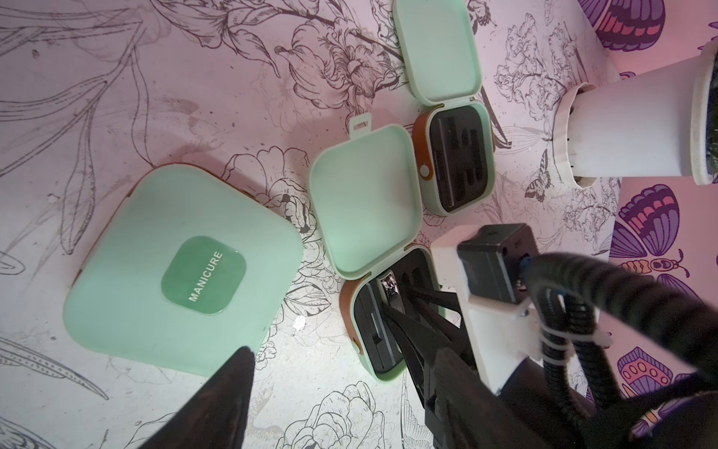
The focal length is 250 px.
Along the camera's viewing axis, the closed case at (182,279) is 14.7 centimeters out.
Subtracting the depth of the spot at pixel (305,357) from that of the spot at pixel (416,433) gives 7.3 centimeters.
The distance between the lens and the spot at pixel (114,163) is 15.0 centimeters.
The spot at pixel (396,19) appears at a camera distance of 23.3 centimeters.
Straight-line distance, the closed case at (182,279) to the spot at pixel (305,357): 12.2 centimeters.
